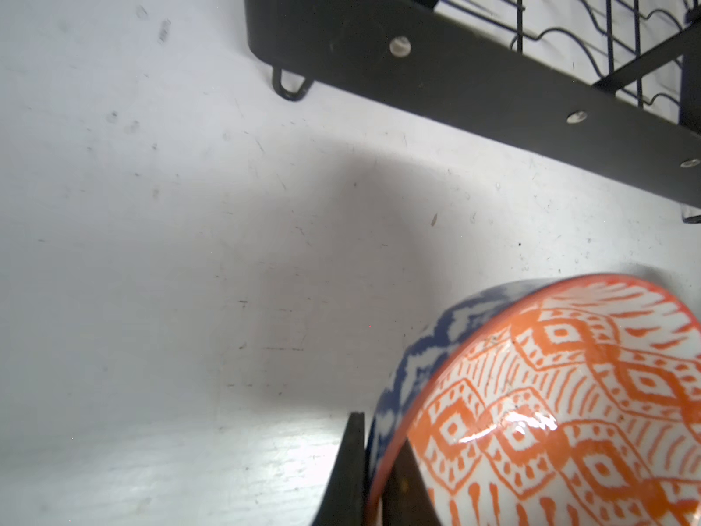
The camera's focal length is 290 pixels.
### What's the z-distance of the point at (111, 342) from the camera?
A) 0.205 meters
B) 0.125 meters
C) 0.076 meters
B) 0.125 meters

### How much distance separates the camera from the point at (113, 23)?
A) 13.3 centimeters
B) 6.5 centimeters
A) 13.3 centimeters

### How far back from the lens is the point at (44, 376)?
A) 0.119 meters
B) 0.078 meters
A) 0.119 meters

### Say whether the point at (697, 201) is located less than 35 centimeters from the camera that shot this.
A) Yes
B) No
A) Yes

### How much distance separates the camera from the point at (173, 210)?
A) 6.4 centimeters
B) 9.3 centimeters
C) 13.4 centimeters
C) 13.4 centimeters

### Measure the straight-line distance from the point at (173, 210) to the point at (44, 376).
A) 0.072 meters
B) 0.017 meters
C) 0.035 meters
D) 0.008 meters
A) 0.072 meters

